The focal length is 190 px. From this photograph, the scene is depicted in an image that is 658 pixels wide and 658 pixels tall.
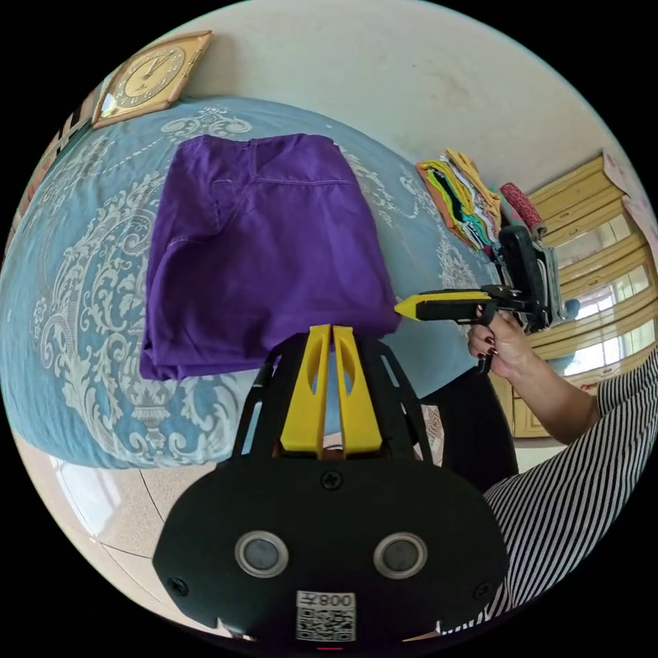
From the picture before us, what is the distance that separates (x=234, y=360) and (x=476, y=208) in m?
0.93

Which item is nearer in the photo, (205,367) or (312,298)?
(205,367)

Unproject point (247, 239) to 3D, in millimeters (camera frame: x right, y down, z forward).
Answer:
(-114, -130, 232)

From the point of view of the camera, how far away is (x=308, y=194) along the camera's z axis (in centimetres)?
27.9

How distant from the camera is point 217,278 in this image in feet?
0.67

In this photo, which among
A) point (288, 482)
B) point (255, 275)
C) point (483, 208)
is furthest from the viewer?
point (483, 208)

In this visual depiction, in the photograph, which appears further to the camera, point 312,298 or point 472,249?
point 472,249

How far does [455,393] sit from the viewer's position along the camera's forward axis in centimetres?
46.3

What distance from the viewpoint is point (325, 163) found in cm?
27.7

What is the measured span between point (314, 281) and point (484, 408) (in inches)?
21.25

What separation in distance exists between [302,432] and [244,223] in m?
0.28

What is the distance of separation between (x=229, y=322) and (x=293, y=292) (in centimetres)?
9.0

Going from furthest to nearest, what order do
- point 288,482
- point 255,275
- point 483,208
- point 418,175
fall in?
point 418,175
point 483,208
point 255,275
point 288,482

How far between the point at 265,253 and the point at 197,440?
0.799ft

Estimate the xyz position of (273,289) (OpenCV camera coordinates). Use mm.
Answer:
(-71, -57, 236)

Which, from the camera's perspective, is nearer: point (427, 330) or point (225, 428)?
point (225, 428)

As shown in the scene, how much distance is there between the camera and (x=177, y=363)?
15.5 centimetres

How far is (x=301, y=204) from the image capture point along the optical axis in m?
0.28

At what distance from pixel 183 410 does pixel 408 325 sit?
37.5cm

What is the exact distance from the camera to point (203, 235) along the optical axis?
0.655ft

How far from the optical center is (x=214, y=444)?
0.17 meters

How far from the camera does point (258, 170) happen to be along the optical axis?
0.812 feet

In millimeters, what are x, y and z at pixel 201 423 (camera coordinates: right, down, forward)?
(-136, 95, 164)
